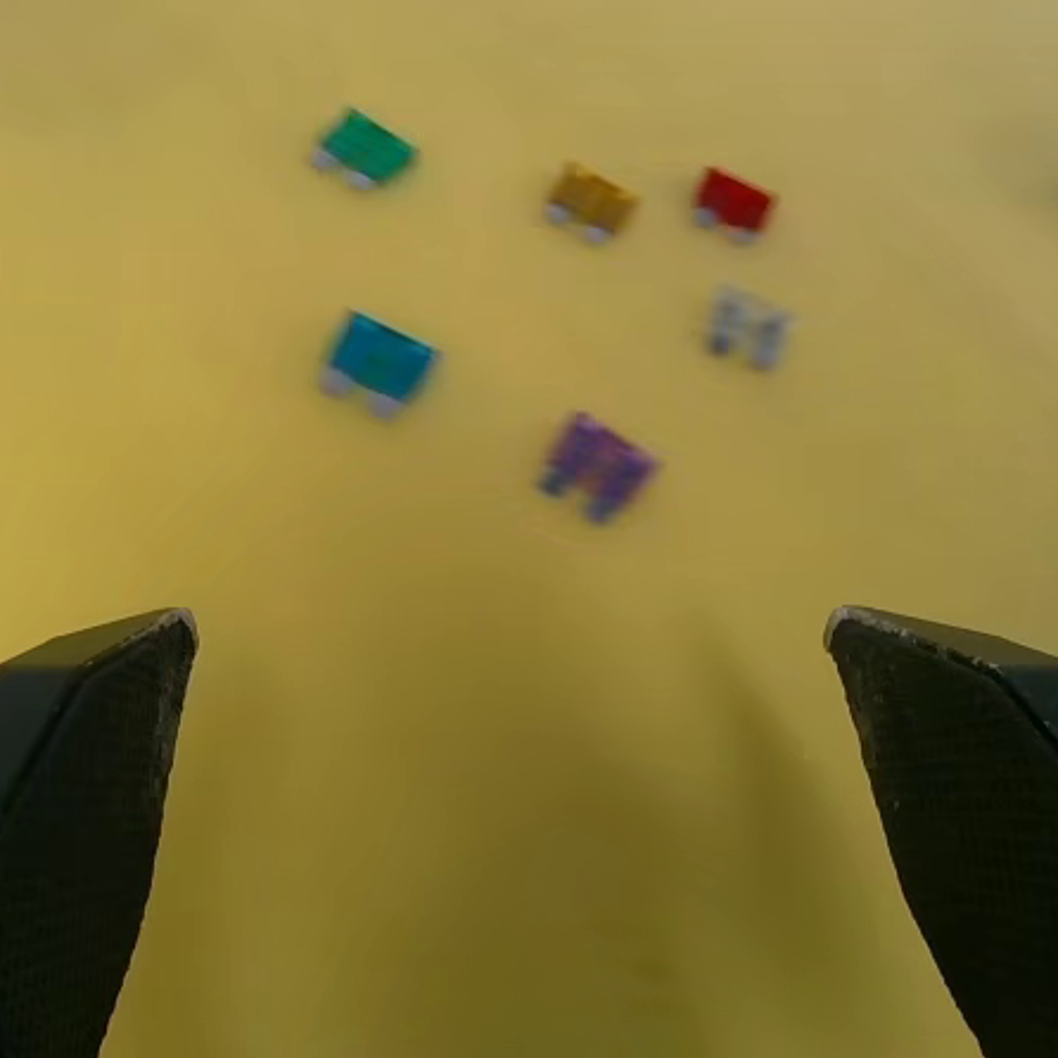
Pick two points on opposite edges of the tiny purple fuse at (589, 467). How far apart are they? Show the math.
True span ≈ 1.6 cm
Edges: (556, 446), (632, 495)
Span in the image = √((632 − 556)² + (495 − 446)²) = 90 px
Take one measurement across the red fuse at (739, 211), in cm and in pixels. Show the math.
True span ≈ 1.7 cm
Edges: (698, 191), (764, 224)
Span in the image = √((764 − 698)² + (224 − 191)²) = 74 px
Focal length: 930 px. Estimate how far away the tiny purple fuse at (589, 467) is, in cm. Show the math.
Distance = focal length × true span / span in the image = 930 × 1.6 / 90 = 16.5 cm
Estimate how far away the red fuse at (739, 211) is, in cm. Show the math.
Distance = focal length × true span / span in the image = 930 × 1.7 / 74 = 21.4 cm
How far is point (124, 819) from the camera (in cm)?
8.1
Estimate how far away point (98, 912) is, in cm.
7.4
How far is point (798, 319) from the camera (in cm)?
20.4
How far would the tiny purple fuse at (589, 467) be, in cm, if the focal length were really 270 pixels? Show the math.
Distance = focal length × true span / span in the image = 270 × 1.6 / 90 = 4.8 cm
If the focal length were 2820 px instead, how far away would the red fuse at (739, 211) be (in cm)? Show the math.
Distance = focal length × true span / span in the image = 2820 × 1.7 / 74 = 64.8 cm
